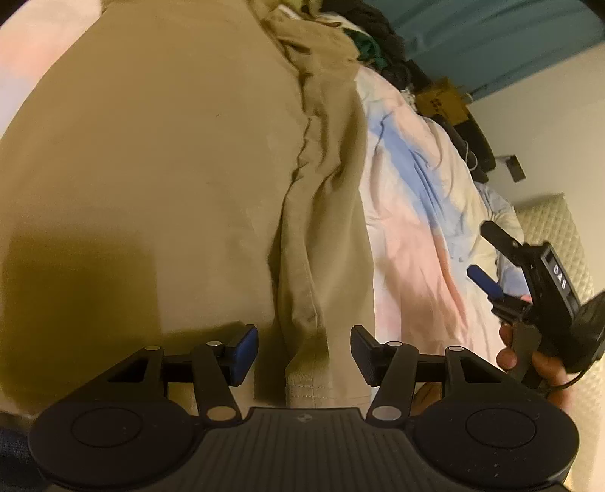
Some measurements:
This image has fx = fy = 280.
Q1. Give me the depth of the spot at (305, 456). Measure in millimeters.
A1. Looks like 47 mm.

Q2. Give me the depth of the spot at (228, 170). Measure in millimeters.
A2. Looks like 194 mm.

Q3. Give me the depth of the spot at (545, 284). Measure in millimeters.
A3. Looks like 189 mm.

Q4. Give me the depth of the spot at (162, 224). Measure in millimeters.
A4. Looks like 153 mm.

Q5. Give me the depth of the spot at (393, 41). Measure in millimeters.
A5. Looks like 883 mm.

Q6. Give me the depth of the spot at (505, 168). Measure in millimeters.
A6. Looks like 1409 mm.

